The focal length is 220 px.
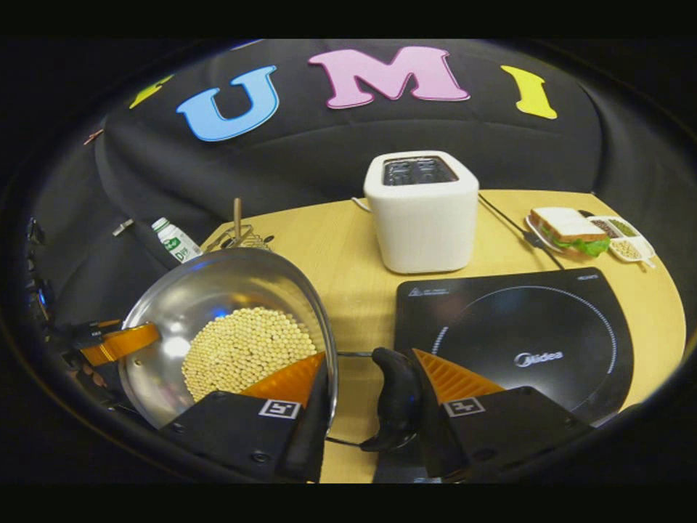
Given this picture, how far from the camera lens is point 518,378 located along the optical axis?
0.389 feet

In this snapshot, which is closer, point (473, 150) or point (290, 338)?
point (290, 338)

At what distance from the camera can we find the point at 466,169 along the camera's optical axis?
214 millimetres

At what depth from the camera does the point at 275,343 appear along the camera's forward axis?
0.598 feet

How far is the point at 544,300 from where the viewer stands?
16.2cm

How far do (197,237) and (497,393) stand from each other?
1005 millimetres

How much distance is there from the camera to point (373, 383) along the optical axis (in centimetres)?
20.2

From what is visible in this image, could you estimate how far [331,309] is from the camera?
1.022 ft

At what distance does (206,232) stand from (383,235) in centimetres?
82.2

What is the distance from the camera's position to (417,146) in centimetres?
47.5

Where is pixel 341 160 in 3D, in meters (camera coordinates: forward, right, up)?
(0.546, -0.025, 0.317)

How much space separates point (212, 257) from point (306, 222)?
34.4 cm

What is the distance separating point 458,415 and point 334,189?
65.5 centimetres

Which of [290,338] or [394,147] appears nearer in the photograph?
[290,338]

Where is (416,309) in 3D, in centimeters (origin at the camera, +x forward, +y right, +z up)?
(21.4, 6.9, -5.6)

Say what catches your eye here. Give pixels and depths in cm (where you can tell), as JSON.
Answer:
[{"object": "black glass induction cooktop", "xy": [520, 349]}, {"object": "shiny round steel pot", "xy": [208, 305], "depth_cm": 21.7}, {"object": "sandwich plate", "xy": [567, 229]}, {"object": "white toaster", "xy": [422, 211], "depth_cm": 21.1}]

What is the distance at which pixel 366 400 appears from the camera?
0.614 ft
